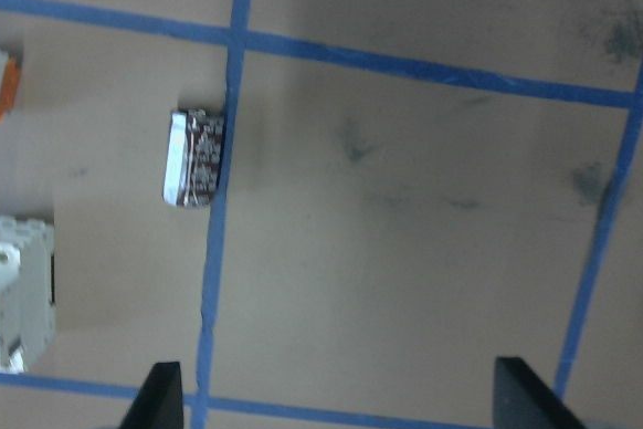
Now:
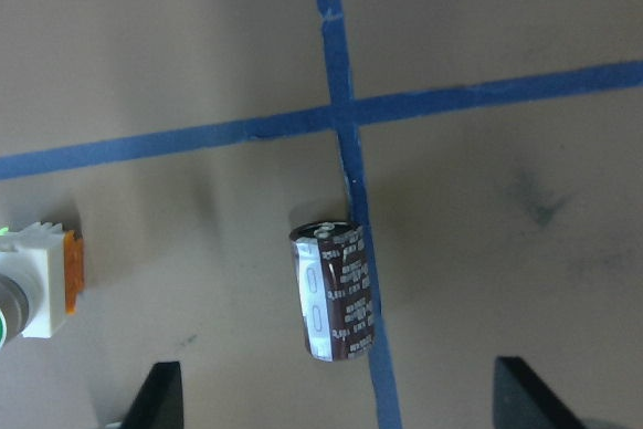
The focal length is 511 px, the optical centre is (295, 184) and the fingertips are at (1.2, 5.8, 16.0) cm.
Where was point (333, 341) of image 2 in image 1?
[179, 190]
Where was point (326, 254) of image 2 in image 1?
[190, 126]
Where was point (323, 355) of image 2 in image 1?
[170, 200]
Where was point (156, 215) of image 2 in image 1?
[81, 69]
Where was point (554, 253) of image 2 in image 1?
[356, 184]
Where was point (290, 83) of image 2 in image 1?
[204, 2]
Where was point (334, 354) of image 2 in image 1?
[178, 200]
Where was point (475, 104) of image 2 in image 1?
[329, 60]
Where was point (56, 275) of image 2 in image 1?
out of view
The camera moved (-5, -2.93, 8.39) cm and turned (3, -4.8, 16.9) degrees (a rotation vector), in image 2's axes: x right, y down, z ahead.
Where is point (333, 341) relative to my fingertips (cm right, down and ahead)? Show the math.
In image 1: (179, 190)
Lens distortion: small
Corrected for the turn = (179, 190) rotated by (-3, 4.8, -16.9) degrees = (233, 243)
Parallax in x = 233 - 333 = -100 px
Pixels from centre = 233 - 295 = -62 px
Depth = (focal length · move right - pixels from centre · move ahead) / parallax = (511 · (-5) - (-62) · 8.39) / (-100) = (-2555 - (-520.18)) / (-100) = -2034.82 / (-100) = 20.3 cm
Right of the camera = (x - centre x) · depth / focal length = (333 - 295) · 20.3 / 511 = 1.5 cm
Down from the camera = (y - centre y) · depth / focal length = (341 - 184) · 20.3 / 511 = 6.2 cm
Offset = (right, down, depth) - fingertips = (1.5, 6.2, 20.3) - (1.2, 5.8, 16.0) = (0.3, 0.4, 4.3) cm
Between the fingers? no
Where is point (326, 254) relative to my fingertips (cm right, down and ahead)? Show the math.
In image 1: (190, 126)
Lens distortion: small
Corrected for the turn = (190, 126) rotated by (-3, 4.8, -16.9) degrees = (225, 179)
Parallax in x = 225 - 326 = -101 px
Pixels from centre = 225 - 295 = -70 px
Depth = (focal length · move right - pixels from centre · move ahead) / parallax = (511 · (-5) - (-70) · 8.39) / (-101) = (-2555 - (-587.3)) / (-101) = -1967.7 / (-101) = 19.5 cm
Right of the camera = (x - centre x) · depth / focal length = (326 - 295) · 19.5 / 511 = 1.2 cm
Down from the camera = (y - centre y) · depth / focal length = (254 - 184) · 19.5 / 511 = 2.7 cm
Offset = (right, down, depth) - fingertips = (1.2, 2.7, 19.5) - (1.2, 5.8, 16.0) = (0.0, -3.1, 3.5) cm
Between the fingers? no
